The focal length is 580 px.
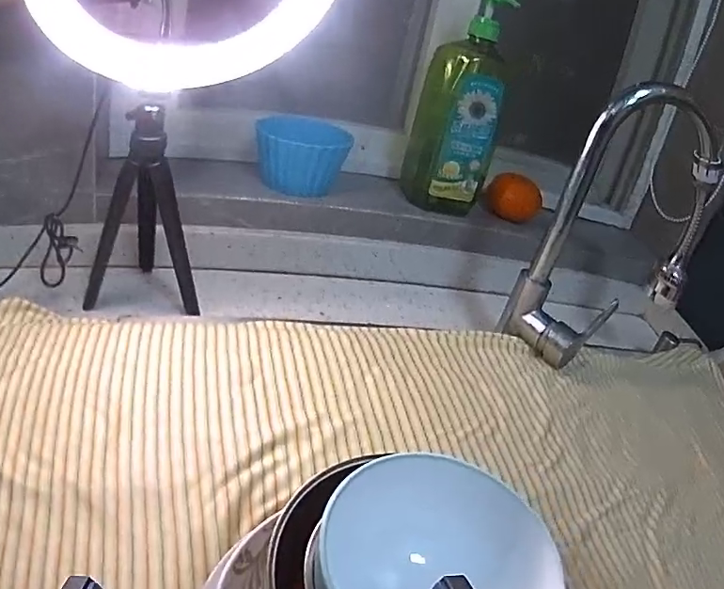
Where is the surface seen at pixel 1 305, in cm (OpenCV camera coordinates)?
(-32.5, -0.5, 45.6)

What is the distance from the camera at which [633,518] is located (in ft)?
1.41

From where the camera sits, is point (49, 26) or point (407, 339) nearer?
point (49, 26)

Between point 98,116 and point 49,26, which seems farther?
point 98,116

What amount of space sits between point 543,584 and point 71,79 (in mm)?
569

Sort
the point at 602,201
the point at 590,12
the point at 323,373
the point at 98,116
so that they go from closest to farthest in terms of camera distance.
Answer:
1. the point at 323,373
2. the point at 98,116
3. the point at 590,12
4. the point at 602,201

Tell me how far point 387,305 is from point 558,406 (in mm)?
229

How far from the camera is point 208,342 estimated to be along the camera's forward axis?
47.8 centimetres

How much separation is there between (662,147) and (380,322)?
0.58 meters

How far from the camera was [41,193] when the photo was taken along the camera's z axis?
0.55 m

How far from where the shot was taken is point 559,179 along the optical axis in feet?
2.88

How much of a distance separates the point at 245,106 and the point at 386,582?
623 mm

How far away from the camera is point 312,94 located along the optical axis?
28.00 inches

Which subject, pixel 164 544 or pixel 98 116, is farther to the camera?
pixel 98 116

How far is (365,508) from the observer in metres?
0.22

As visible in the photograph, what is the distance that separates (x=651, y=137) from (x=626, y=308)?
0.926 ft

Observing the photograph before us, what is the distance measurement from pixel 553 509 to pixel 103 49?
502 mm

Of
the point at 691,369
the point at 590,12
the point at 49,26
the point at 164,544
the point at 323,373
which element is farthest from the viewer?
the point at 590,12

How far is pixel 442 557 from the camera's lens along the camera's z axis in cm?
21.8

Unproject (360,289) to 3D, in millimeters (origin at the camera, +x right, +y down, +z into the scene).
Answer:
(-2, -6, 679)

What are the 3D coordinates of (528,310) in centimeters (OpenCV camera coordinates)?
(17.4, 1.0, 58.9)

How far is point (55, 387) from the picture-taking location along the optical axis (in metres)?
0.39

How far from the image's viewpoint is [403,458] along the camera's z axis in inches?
9.69
